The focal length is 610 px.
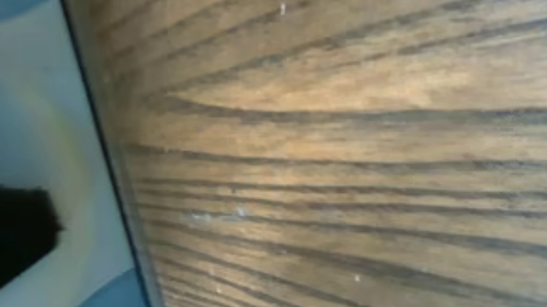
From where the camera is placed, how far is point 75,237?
0.172 metres

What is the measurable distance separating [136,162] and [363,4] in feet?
0.319

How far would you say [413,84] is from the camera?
0.337 feet

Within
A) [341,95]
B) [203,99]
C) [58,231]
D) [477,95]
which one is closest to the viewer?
[477,95]

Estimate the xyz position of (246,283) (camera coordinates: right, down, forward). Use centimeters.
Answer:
(-0.7, 3.4, 15.6)

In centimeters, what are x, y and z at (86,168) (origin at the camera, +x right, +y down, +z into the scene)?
(-5.4, 0.4, 17.5)

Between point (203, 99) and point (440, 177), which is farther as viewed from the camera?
point (203, 99)

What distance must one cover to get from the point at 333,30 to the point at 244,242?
0.205 feet

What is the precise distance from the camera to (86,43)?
182 mm

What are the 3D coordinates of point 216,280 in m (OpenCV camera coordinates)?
(-0.016, 0.035, 0.166)

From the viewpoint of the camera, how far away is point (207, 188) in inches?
6.19

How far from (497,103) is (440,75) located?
0.035 ft

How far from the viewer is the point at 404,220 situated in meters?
0.112

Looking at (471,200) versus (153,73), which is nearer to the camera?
(471,200)

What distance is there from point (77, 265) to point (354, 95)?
0.334 ft

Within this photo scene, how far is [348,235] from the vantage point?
4.88 inches

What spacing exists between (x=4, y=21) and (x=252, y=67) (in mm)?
75

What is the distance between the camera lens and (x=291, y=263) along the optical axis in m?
0.140

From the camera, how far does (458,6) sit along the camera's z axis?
93 mm

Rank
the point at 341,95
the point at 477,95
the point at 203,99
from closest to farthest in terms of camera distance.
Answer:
the point at 477,95
the point at 341,95
the point at 203,99

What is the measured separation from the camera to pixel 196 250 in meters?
0.170

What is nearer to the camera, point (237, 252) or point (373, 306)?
point (373, 306)

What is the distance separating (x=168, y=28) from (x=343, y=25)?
55 mm
